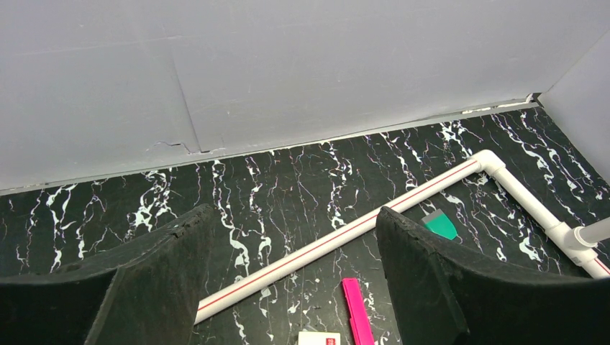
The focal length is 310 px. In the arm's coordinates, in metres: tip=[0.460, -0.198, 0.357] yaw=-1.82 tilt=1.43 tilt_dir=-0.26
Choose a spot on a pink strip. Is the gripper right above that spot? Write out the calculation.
Pink strip: pixel (359, 320)
Going straight down, the gripper lands at: (282, 315)
Offset right in the image ≈ 0.105 m
Offset up in the image ≈ -0.008 m
Image right, in the arm's axes = (cos(yaw), sin(yaw)) = (cos(-1.82), sin(-1.82)) = (-0.247, -0.969)
Image up, in the arm's axes = (-sin(yaw), cos(yaw)) = (0.969, -0.247)
Move = offset right * image right + offset up * image up = 0.105 * (-0.247, -0.969) + (-0.008) * (0.969, -0.247) = (-0.034, -0.100) m
New position = tip + move = (0.460, -0.198) + (-0.034, -0.100) = (0.426, -0.298) m
Distance to move = sqrt((-0.034)^2 + (-0.100)^2) = 0.106 m
Lined up (within 0.02 m)? 0.106 >= 0.02, so no
